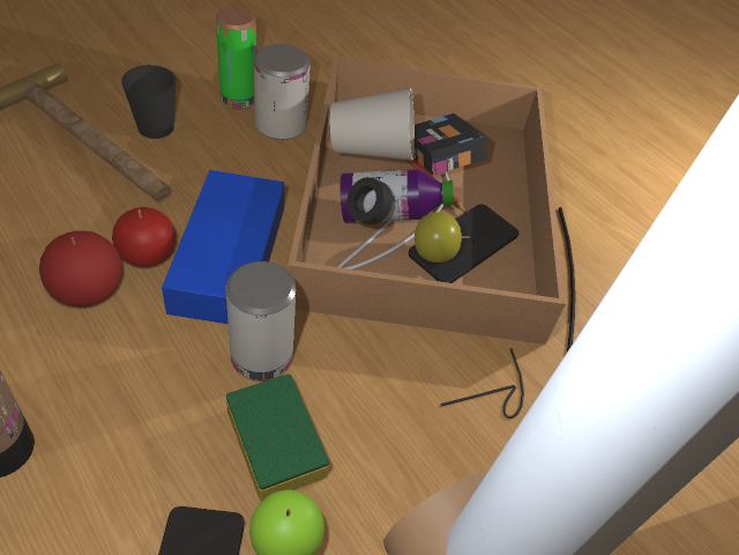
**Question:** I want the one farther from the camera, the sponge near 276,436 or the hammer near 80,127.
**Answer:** hammer

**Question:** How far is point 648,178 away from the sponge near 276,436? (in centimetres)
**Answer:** 67.9

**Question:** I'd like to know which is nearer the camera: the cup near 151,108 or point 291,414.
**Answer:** point 291,414

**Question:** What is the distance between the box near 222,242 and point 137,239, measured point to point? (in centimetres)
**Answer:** 9.1

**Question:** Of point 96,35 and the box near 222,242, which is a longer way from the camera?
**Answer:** point 96,35

